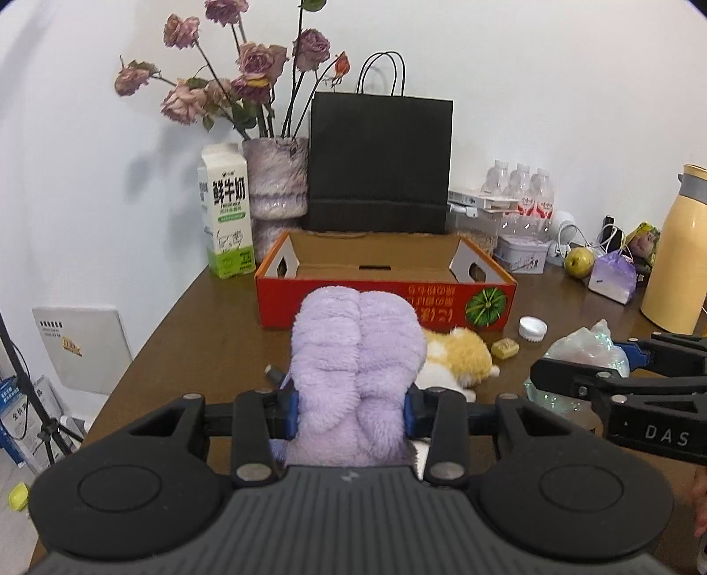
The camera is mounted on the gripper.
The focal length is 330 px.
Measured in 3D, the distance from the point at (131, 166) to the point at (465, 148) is 764 mm.
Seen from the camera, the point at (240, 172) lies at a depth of 508 mm.
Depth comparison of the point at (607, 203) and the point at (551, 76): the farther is the point at (607, 203).
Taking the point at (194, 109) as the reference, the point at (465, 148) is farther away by 259 mm.
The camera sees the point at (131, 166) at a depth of 602 mm.
